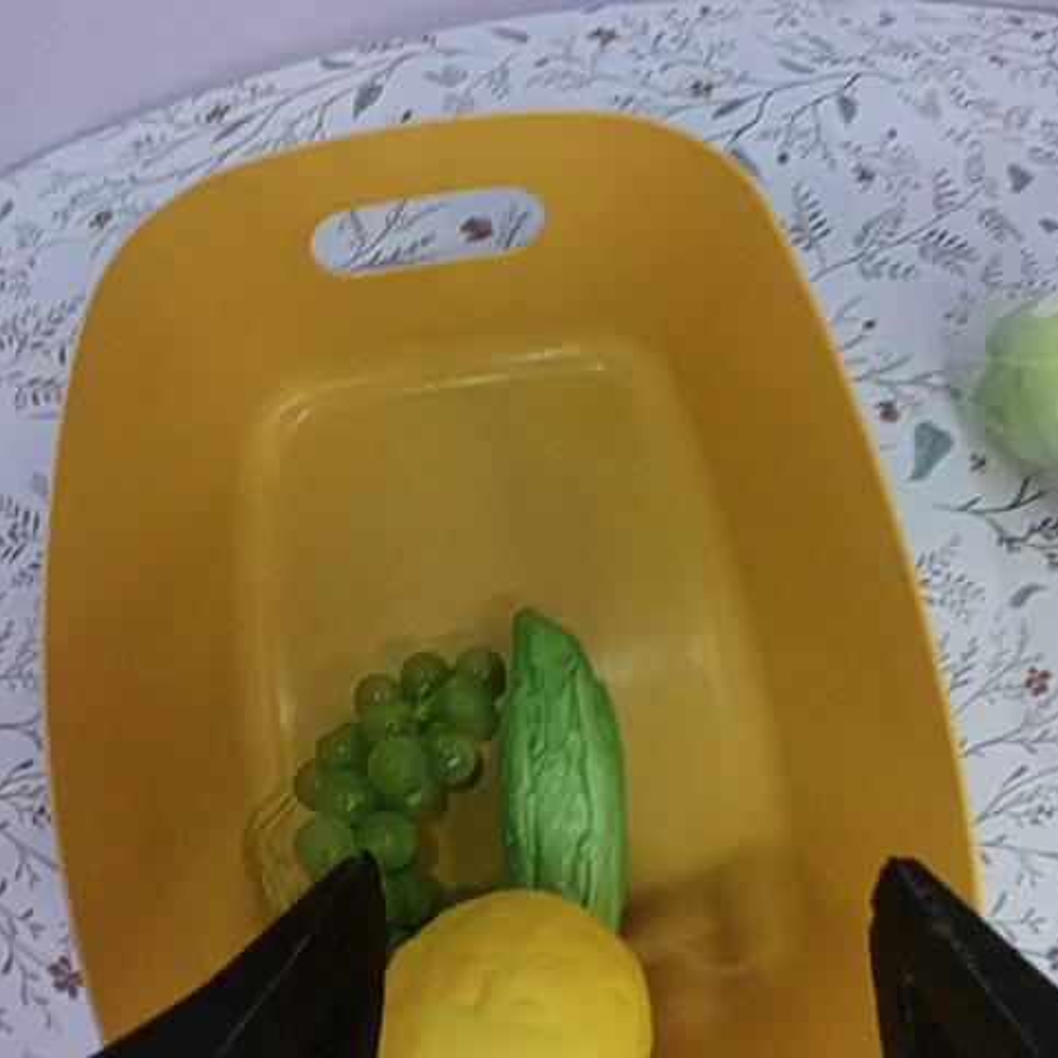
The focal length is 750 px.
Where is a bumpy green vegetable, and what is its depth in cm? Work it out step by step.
Pixel: (563, 772)
Opposite edges: (503, 770), (624, 770)
Apparent size = 624 - 503 = 121 px
Physical size ≈ 3.8 cm
Depth = focal length × physical size / apparent size = 750 × 3.8 / 121 = 23.6 cm
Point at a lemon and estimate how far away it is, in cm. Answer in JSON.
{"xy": [512, 979], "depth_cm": 15.6}
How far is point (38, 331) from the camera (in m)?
0.297
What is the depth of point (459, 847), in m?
0.242
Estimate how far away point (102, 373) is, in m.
0.178
